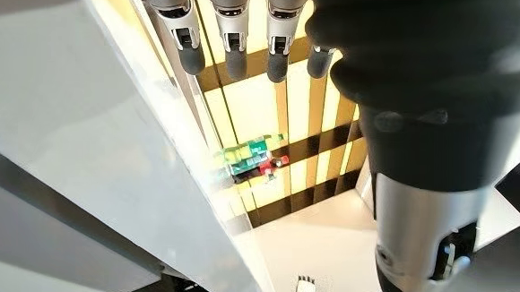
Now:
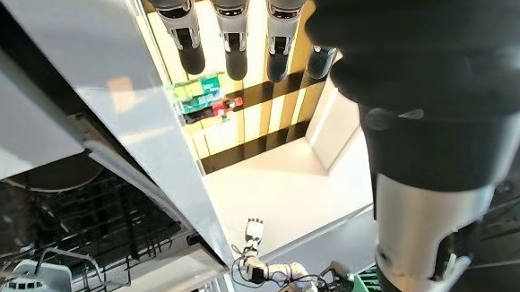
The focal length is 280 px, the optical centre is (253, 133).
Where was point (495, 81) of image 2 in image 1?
on the gripper
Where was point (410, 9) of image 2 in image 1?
on the gripper
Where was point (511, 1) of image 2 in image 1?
on the gripper
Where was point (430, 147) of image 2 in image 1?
on the gripper
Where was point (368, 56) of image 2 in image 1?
on the gripper
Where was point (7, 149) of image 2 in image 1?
[109, 285]
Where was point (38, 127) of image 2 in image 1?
[133, 269]
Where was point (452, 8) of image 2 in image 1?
on the gripper
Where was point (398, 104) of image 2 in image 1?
on the gripper
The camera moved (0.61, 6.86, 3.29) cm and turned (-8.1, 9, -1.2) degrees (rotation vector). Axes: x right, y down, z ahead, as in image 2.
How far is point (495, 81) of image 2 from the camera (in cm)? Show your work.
In image 1: it moves with the camera, so can't triangulate
Estimated depth: about 5.9 cm
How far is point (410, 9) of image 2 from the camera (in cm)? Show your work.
In image 1: it moves with the camera, so can't triangulate
Estimated depth: about 5.6 cm
